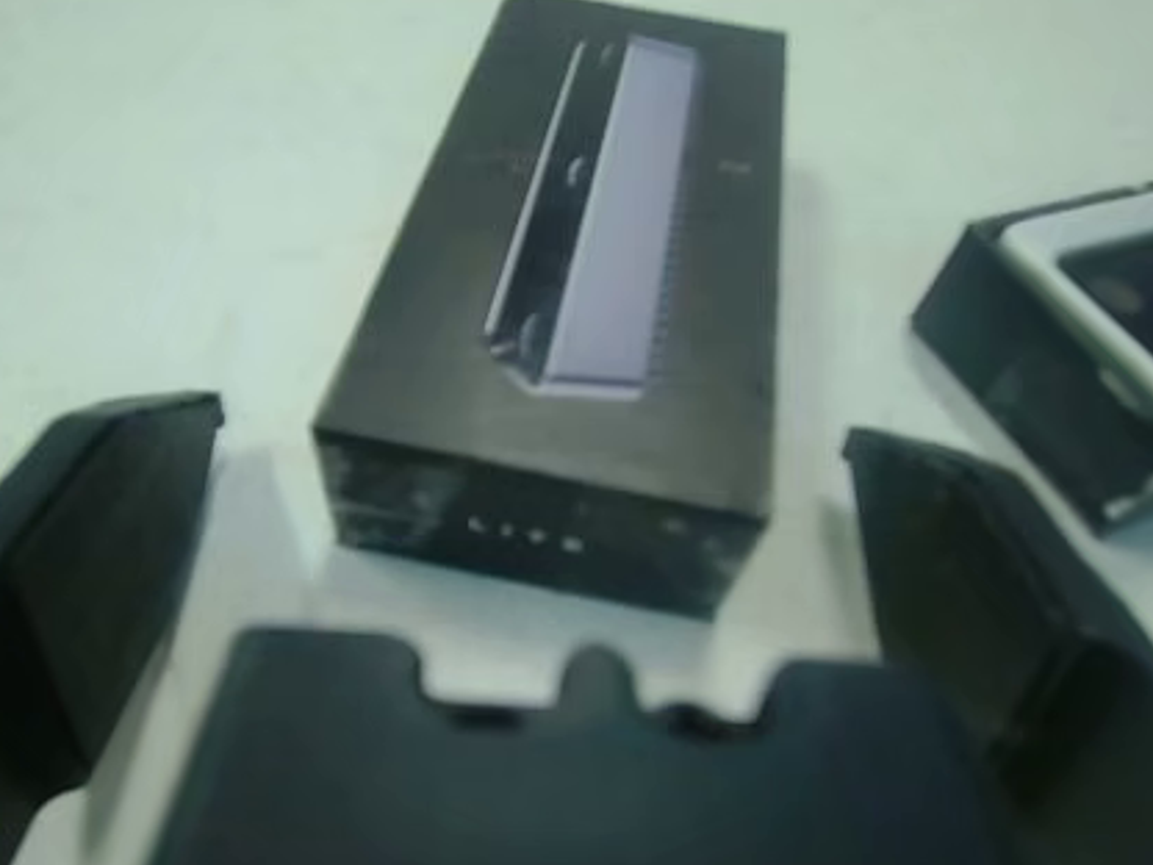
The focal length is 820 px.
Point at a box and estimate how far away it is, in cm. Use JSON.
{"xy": [552, 406], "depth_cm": 9.9}
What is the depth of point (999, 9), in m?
0.222
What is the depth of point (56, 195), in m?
0.151
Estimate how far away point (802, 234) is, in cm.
16.2
